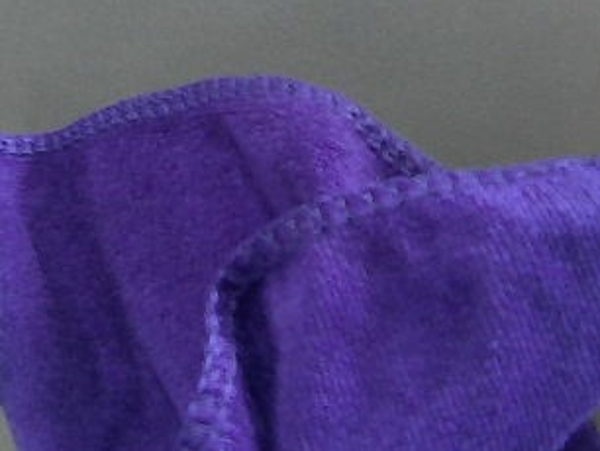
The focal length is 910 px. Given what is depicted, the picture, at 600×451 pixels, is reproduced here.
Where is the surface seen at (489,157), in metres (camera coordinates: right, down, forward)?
(0.042, -0.015, 0.204)

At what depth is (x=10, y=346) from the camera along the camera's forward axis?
18.8cm

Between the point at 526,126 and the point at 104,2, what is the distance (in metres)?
0.098

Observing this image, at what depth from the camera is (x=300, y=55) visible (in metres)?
0.202

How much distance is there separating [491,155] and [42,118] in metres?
0.101

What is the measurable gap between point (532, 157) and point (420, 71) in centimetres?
3.1

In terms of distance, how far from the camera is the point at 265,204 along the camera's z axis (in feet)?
0.610

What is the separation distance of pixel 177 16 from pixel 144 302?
65 mm

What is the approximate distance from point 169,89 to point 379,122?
4.7 centimetres

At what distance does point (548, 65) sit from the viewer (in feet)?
0.667

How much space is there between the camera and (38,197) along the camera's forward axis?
196 mm

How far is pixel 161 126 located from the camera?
196mm

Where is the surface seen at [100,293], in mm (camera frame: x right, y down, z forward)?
(-42, 14, 192)

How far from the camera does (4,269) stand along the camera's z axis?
19.0cm

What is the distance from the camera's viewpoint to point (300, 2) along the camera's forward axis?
0.201m

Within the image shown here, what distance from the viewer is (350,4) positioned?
20.2 centimetres

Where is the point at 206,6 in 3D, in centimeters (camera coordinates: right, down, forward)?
(-2.1, -4.9, 20.1)

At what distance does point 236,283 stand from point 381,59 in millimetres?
65
